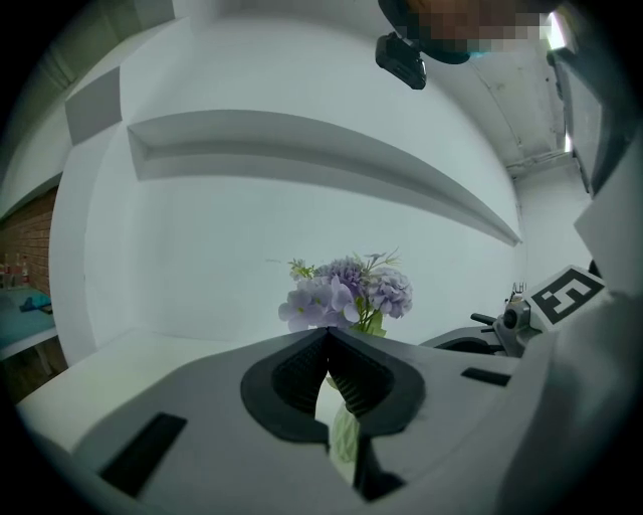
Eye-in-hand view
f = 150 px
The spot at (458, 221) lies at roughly 82 centimetres from the camera.
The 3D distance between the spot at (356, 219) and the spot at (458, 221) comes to 83 centimetres.
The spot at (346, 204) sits 57 centimetres from the camera.
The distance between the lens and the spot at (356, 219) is 58 centimetres.
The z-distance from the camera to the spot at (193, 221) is 41 centimetres.
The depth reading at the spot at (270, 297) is 51 centimetres.
